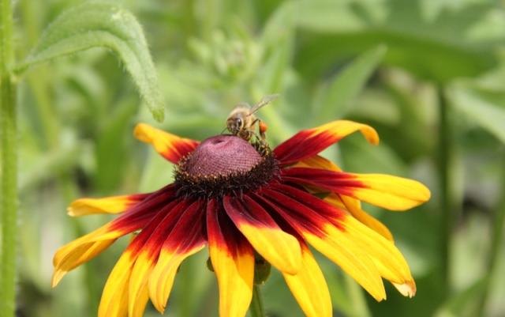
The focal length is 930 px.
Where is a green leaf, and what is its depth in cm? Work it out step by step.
Location: (349, 84)
Opposite edges: (317, 124), (381, 45)
Apparent span = √((381 − 317)² + (124 − 45)²) = 102 px
Real span ≈ 3.1 cm
Distance from the camera = focal length × real span / apparent span = 930 × 3.1 / 102 = 28.3 cm
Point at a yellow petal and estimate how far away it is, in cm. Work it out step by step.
Location: (344, 199)
Opposite edges: (304, 160), (391, 241)
Apparent span = √((391 − 304)² + (241 − 160)²) = 119 px
Real span ≈ 2.7 cm
Distance from the camera = focal length × real span / apparent span = 930 × 2.7 / 119 = 21.1 cm
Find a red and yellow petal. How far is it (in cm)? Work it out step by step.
Location: (364, 186)
Opposite edges: (282, 172), (428, 198)
Apparent span = √((428 − 282)² + (198 − 172)²) = 148 px
Real span ≈ 3.1 cm
Distance from the camera = focal length × real span / apparent span = 930 × 3.1 / 148 = 19.5 cm
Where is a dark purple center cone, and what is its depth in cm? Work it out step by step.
Location: (222, 156)
Opposite edges: (188, 161), (257, 151)
Apparent span = √((257 − 188)² + (161 − 151)²) = 70 px
Real span ≈ 1.5 cm
Distance from the camera = focal length × real span / apparent span = 930 × 1.5 / 70 = 19.9 cm
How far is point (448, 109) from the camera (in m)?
0.358
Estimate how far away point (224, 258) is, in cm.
17.8
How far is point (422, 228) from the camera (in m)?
0.353
